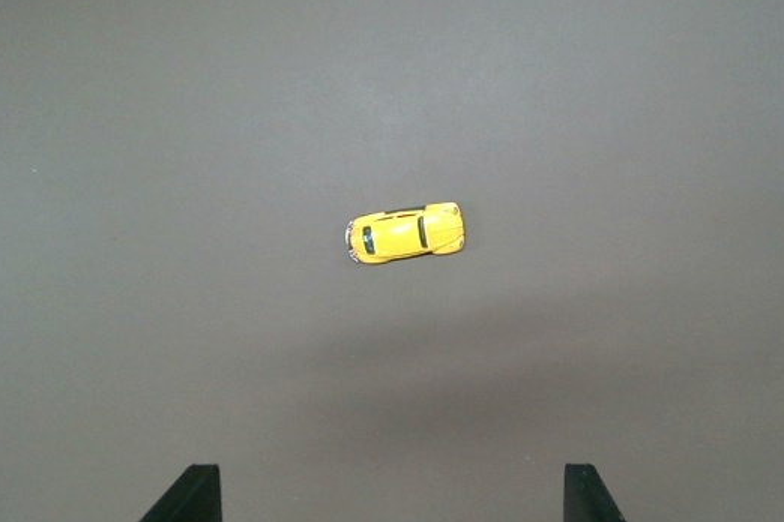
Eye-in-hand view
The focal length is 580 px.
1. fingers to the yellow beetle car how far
378 mm
